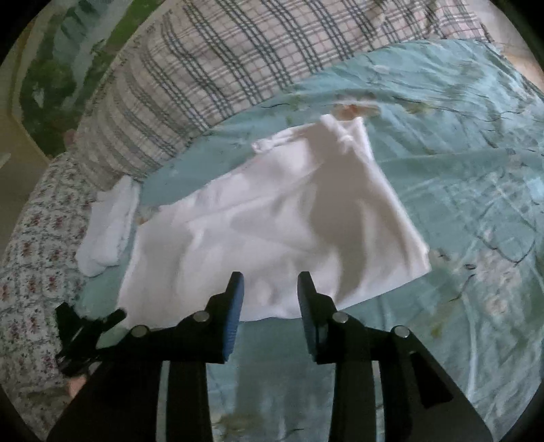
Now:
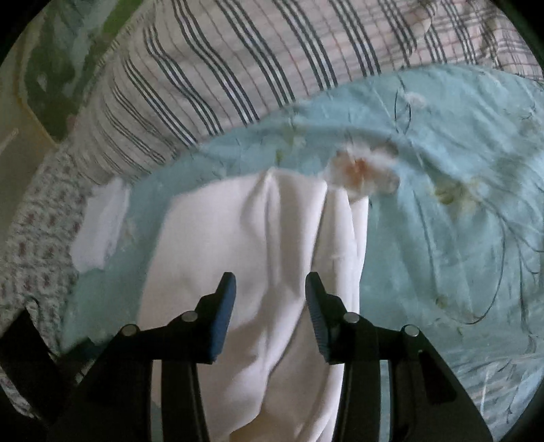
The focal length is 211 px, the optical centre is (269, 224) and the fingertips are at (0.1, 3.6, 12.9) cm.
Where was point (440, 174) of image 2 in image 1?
[406, 101]
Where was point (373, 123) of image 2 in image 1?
[354, 86]
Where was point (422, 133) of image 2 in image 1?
[389, 85]
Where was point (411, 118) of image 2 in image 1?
[380, 79]
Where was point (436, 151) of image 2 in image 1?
[400, 91]
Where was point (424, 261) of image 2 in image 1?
[411, 138]
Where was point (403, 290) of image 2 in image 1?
[404, 155]
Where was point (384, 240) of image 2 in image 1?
[381, 136]
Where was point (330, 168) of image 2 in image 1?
[331, 114]
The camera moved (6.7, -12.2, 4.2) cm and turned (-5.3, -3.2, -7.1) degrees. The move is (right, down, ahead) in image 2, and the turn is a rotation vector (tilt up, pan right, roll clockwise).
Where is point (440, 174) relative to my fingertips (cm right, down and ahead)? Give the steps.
Match in image 1: (406, 101)
Lens distortion: too large to triangulate
Depth by eye ≈ 14.5 cm
Right of the camera ≈ 16.0 cm
Down from the camera ≈ -4.7 cm
Offset = (right, down, depth) - fingertips = (16.0, -4.7, 14.5) - (0.1, 3.6, 12.9) = (15.9, -8.3, 1.6) cm
Is that point where the fingertips would close? no
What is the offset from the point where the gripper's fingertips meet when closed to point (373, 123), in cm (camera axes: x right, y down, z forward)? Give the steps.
Match in image 1: (354, 86)
Lens distortion: too large to triangulate
Depth by eye ≈ 21.3 cm
Right of the camera ≈ 12.7 cm
Down from the camera ≈ -12.4 cm
Offset = (right, down, depth) - fingertips = (12.7, -12.4, 21.3) - (0.1, 3.6, 12.9) = (12.6, -16.0, 8.4) cm
Is that point where the fingertips would close? no
